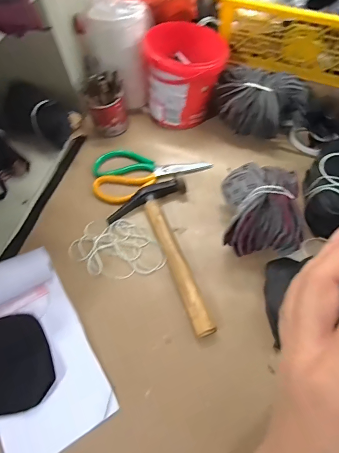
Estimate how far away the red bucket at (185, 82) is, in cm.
58.7
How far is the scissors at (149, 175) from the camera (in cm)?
56.7
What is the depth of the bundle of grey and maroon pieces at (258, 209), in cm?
46.3
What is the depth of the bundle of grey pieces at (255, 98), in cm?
55.8
